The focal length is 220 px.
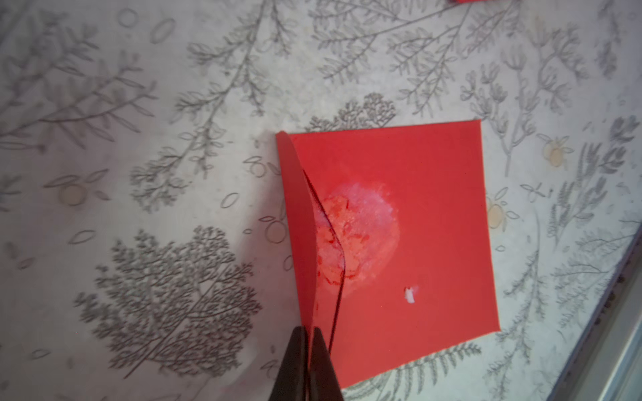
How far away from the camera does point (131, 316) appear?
0.08 meters

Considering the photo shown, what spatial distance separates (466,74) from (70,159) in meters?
0.17

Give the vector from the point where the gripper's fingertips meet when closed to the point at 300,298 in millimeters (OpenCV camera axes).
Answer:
(-6, -14, 2)

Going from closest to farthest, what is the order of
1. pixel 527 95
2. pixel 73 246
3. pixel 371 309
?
pixel 73 246, pixel 371 309, pixel 527 95

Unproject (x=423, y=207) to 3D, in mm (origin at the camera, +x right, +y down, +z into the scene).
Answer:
(55, 0, 111)

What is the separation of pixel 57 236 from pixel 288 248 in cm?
8.0

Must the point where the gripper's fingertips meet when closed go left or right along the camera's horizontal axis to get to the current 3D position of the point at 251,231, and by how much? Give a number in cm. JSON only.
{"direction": "left", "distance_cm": 2.5}

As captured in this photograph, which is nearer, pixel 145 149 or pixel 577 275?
pixel 145 149

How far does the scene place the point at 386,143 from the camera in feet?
0.35

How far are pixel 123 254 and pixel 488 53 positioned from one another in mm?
190

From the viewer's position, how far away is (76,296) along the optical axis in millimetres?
79

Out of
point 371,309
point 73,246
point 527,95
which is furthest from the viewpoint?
point 527,95

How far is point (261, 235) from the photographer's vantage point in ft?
0.31

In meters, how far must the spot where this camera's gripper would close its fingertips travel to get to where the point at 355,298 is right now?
0.02

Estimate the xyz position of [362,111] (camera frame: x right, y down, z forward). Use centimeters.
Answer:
(2.3, -4.1, 10.2)

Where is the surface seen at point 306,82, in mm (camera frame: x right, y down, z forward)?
(-3, -50, 96)

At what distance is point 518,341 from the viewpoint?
5.21 inches

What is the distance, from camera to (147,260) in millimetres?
84

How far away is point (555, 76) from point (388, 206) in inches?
5.13

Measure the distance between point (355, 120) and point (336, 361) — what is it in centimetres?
10.3

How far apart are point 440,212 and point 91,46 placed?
0.511ft

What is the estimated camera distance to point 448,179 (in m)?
0.12

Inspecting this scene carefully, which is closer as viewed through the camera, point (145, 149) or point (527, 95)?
point (145, 149)

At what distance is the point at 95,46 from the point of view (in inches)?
3.05

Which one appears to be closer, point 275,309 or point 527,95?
point 275,309

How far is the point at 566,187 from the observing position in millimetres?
137

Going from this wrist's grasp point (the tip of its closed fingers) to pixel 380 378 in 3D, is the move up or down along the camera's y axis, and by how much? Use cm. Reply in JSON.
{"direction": "down", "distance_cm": 2.7}
